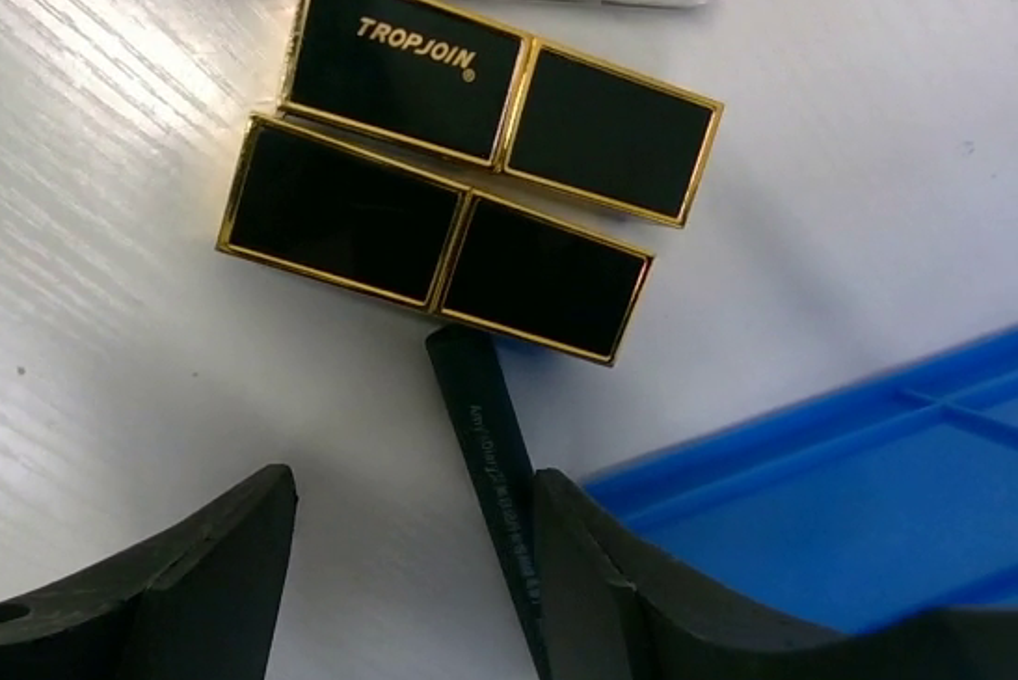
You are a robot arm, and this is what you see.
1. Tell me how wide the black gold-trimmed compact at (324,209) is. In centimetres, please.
Best guess: 2.1 centimetres.
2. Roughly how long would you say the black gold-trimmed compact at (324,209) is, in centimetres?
Looks like 7.2 centimetres.
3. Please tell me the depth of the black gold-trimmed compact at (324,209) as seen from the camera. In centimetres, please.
Depth: 11.7 centimetres.
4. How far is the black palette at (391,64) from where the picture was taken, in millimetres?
It's roughly 113 millimetres from the lens.
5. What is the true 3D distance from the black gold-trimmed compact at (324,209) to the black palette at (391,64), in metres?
The distance is about 0.025 metres.
